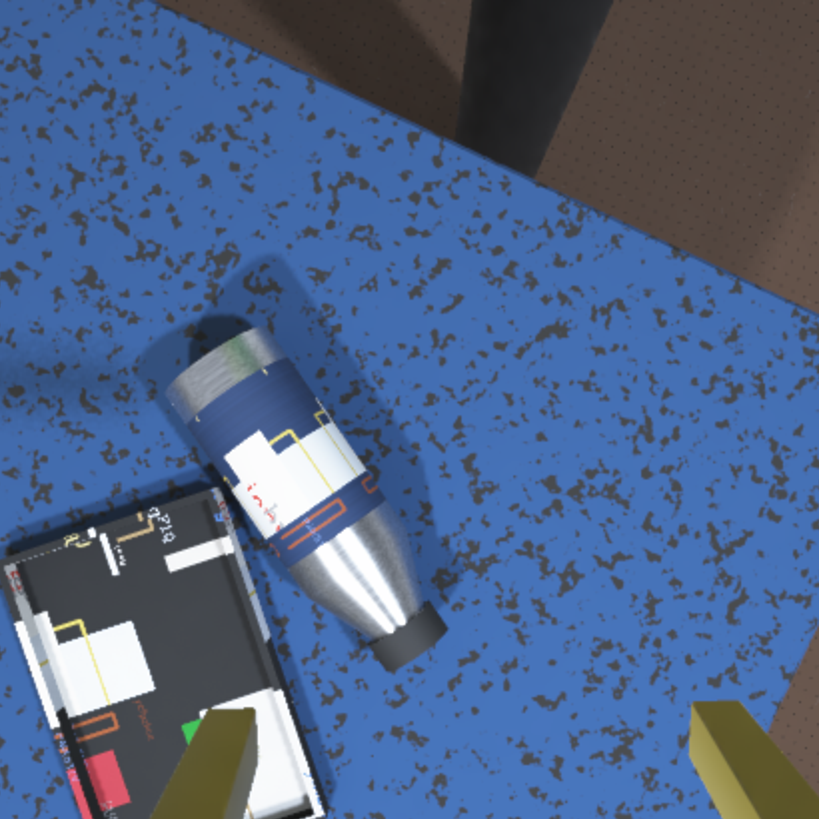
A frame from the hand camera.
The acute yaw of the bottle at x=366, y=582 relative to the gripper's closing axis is 56 deg.
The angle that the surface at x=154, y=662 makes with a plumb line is 90 deg.
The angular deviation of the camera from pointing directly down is 2 deg.
